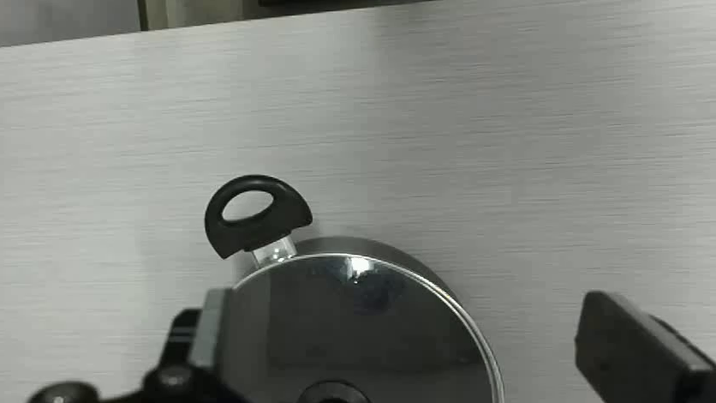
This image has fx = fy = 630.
camera to the point at (202,297) distance pls
(in mm) Digits only.
Answer:
596
How much farther into the scene does the point at (162,6) lie than the point at (316,201) in mm? Digits only.
Answer:
974
What's the range from the camera to the point at (603,104) in mm? Digits only.
Answer:
544
From the viewpoint of this shot, is the point at (227,99) under 380 mm away?
Answer:
no
Tell me the distance between the point at (227,99) and the point at (162,6). (in mm) Digits only.
Answer:
1119
So is the point at (127,237) further from the camera than 260 mm, would you say?
Answer:
yes
What depth does the camera see the point at (696,237) at in mm? Digits only.
Answer:
556
